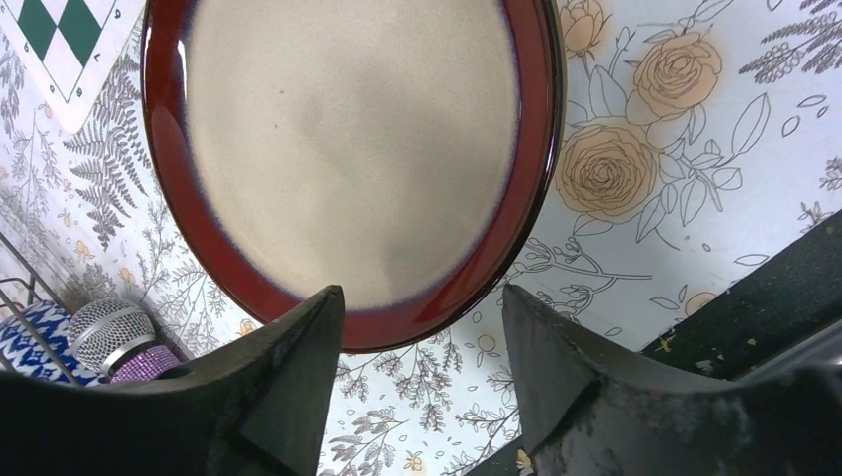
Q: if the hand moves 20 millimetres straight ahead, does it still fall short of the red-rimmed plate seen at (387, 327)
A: no
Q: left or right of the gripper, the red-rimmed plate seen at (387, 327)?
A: For the red-rimmed plate seen at (387, 327), it's left.
